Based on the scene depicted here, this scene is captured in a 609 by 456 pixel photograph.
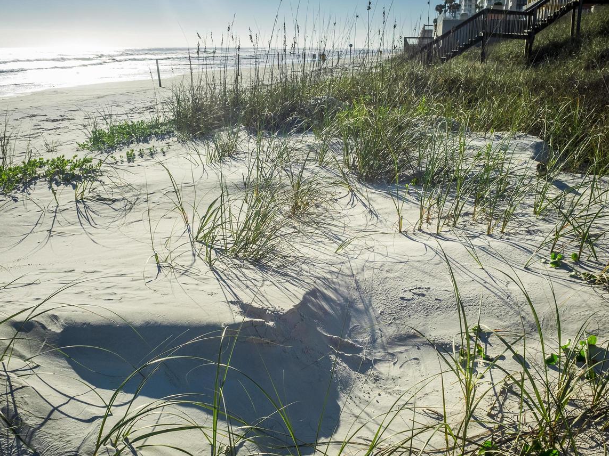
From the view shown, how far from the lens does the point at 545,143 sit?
4833 mm

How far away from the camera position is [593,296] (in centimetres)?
223

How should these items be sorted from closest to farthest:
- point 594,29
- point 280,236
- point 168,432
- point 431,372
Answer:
point 168,432
point 431,372
point 280,236
point 594,29

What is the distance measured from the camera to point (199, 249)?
2.78 metres

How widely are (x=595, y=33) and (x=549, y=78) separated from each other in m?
8.08

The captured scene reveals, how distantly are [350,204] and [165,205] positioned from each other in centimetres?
159

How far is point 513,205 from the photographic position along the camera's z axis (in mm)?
3507

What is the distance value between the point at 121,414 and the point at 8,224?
260 cm

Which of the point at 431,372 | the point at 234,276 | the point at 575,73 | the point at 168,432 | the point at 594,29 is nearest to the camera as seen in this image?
the point at 168,432

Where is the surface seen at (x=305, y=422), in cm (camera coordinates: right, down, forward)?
(1, 78, 174)

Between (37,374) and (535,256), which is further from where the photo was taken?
(535,256)

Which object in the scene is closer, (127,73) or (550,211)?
(550,211)

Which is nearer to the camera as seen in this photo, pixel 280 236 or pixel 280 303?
pixel 280 303

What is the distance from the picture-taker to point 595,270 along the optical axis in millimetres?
2468

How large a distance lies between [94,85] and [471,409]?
59.9ft

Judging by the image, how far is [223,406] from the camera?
170 centimetres

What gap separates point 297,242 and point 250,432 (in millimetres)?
1585

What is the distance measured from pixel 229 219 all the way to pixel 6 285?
137cm

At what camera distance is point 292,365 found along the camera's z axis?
77.6 inches

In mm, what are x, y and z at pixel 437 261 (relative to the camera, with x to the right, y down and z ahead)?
(814, 208, 2689)

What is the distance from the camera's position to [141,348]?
1.86 metres

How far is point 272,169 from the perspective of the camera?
3.34m

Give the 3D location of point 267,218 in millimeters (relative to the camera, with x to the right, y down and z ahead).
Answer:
(-247, -67, 2959)
